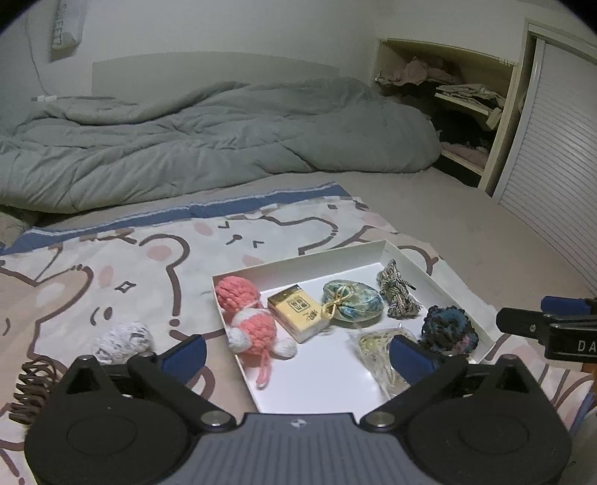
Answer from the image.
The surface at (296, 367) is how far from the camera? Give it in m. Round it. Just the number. 0.32
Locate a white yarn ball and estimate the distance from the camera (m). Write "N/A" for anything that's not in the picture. (123, 341), 0.27 m
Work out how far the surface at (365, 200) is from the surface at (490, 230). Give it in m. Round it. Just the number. 0.43
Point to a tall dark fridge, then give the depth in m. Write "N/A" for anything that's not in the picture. N/A
